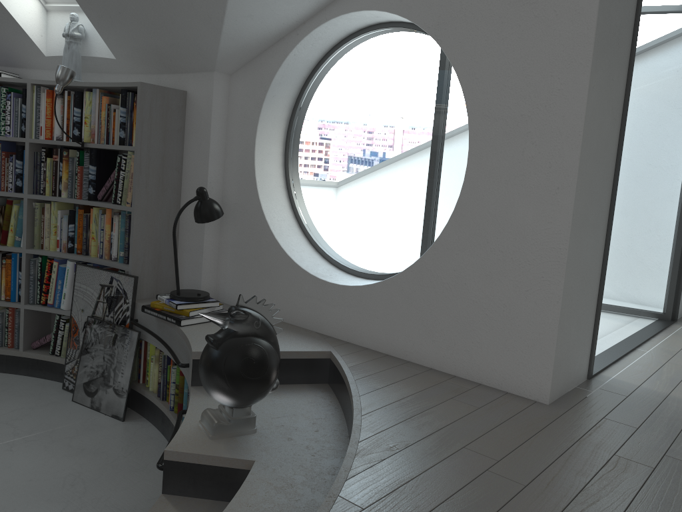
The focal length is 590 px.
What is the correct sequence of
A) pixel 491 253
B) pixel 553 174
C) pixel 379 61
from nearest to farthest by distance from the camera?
pixel 553 174 → pixel 491 253 → pixel 379 61

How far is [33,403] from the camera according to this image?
373 centimetres

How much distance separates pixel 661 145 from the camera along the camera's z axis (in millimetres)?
23947

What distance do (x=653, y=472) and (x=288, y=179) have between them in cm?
260

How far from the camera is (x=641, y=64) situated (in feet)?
78.3

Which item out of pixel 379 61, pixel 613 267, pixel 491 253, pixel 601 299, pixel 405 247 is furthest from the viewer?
pixel 379 61

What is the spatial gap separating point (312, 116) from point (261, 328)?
31425 mm

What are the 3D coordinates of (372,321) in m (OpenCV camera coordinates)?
(0.17, 0.44, 3.12)

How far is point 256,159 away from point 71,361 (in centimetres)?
185

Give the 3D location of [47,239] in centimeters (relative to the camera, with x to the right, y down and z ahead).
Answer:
(-204, 1, 411)

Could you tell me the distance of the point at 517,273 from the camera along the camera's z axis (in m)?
2.60

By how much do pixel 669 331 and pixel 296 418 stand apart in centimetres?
299

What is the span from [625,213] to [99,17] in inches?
976

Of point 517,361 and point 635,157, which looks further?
point 635,157

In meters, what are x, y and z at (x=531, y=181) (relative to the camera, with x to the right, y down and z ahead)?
(0.82, -0.24, 2.55)

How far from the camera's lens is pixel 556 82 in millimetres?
2470

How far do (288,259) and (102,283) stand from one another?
1290 millimetres

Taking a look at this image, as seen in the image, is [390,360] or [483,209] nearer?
[483,209]

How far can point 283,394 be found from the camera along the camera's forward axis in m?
2.85

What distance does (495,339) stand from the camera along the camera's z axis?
8.79 feet

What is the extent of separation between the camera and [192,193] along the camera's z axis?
152 inches

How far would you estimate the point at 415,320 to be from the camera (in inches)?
116
